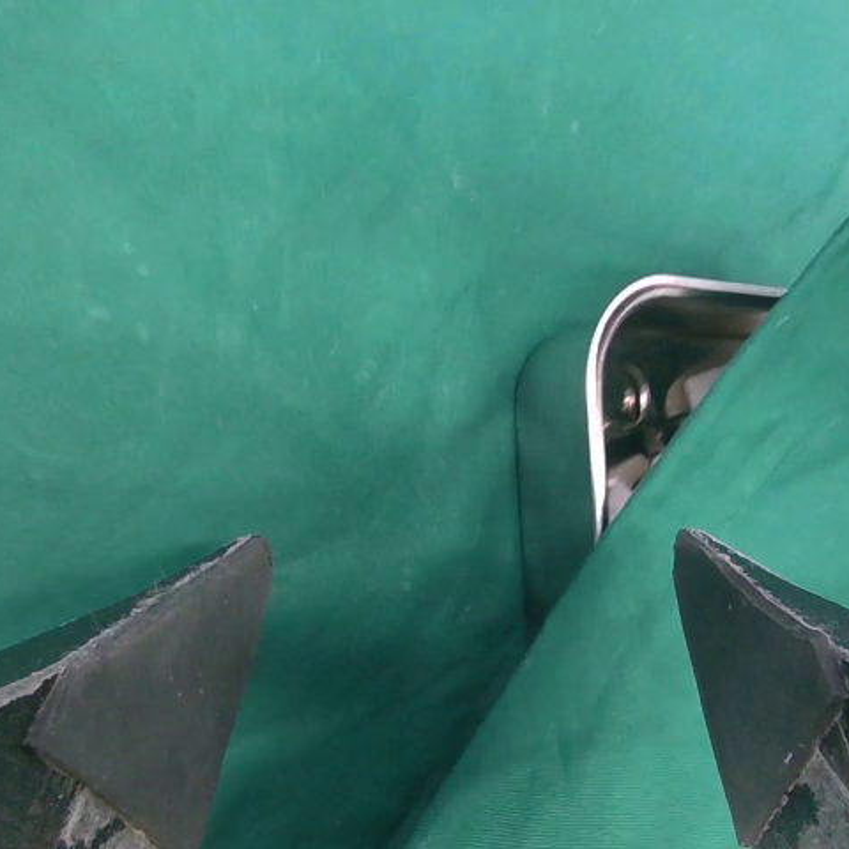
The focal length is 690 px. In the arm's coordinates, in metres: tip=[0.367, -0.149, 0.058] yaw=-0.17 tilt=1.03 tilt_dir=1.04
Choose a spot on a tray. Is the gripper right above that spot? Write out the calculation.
Tray: at (641, 354)
Spot straight below the gripper: (392, 531)
Error right in the picture ≈ 0.077 m
Error up in the picture ≈ 0.055 m
Picture right, in the arm's axes = (cos(yaw), sin(yaw)) = (cos(-0.17), sin(-0.17)) = (0.986, -0.169)
Picture up, in the arm's axes = (-sin(yaw), cos(yaw)) = (0.169, 0.986)
Move = error right × picture right + error up × picture up = 0.077 × (0.986, -0.169) + 0.055 × (0.169, 0.986) = (0.085, 0.041) m
New position = tip + move = (0.367, -0.149) + (0.085, 0.041) = (0.452, -0.108) m
Length of the move = √(0.085² + 0.041²) = 0.094 m
Lined up (within 0.02 m)? 0.094 ≥ 0.02, so no
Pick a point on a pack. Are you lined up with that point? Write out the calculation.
Pack: at (552, 460)
Spot straight below the gripper: (392, 531)
Error right in the picture ≈ 0.038 m
Error up in the picture ≈ 0.020 m
Picture right, in the arm's axes = (cos(yaw), sin(yaw)) = (cos(-0.17), sin(-0.17)) = (0.986, -0.169)
Picture up, in the arm's axes = (-sin(yaw), cos(yaw)) = (0.169, 0.986)
Move = error right × picture right + error up × picture up = 0.038 × (0.986, -0.169) + 0.020 × (0.169, 0.986) = (0.041, 0.013) m
New position = tip + move = (0.367, -0.149) + (0.041, 0.013) = (0.408, -0.136) m
Length of the move = √(0.041² + 0.013²) = 0.043 m
Lined up (within 0.02 m)? 0.043 ≥ 0.02, so no
